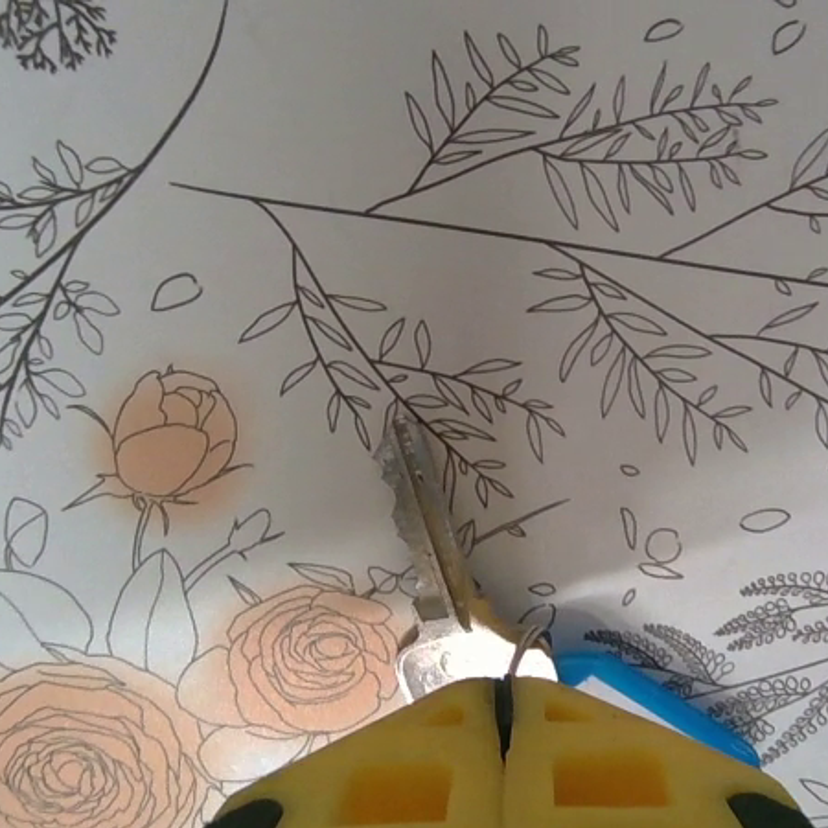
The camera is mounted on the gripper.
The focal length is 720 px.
Q: Work out where to send the fingers, relative to themselves, to reach the blue-headed key seen at [424, 534]. Answer in centimeters.
A: 1.1 centimeters to the left / 1.4 centimeters up / 2.1 centimeters forward
